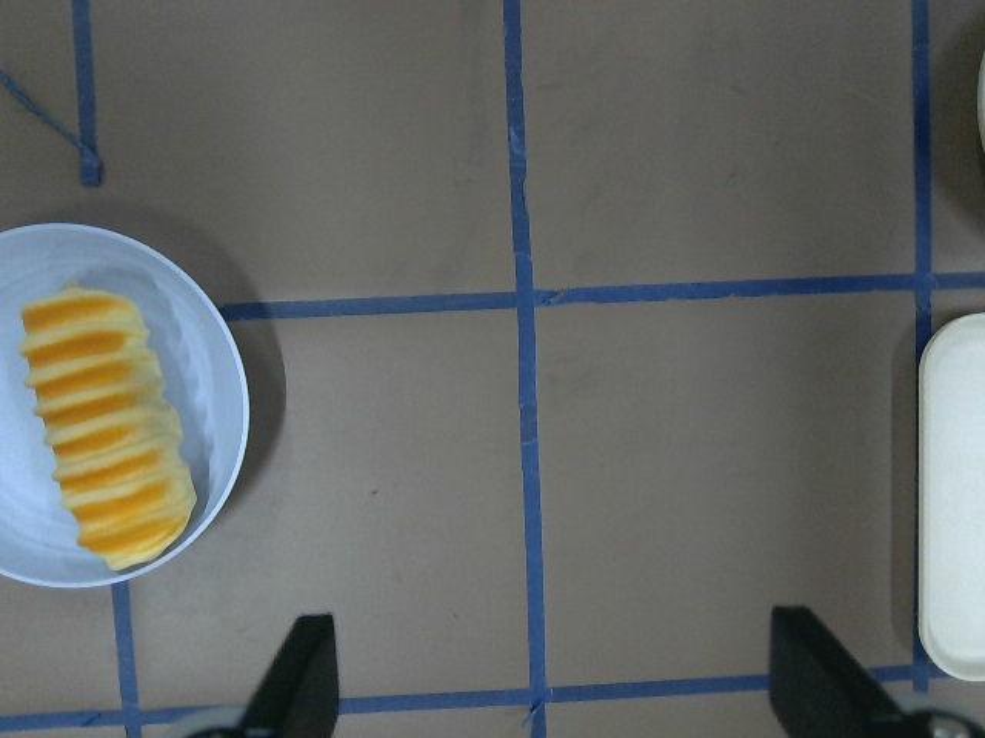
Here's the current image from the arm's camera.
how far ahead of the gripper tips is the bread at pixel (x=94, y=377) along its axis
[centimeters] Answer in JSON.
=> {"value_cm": 21.5}
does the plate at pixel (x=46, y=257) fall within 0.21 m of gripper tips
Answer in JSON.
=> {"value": false}
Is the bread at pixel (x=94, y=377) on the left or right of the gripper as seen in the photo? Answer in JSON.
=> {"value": "left"}
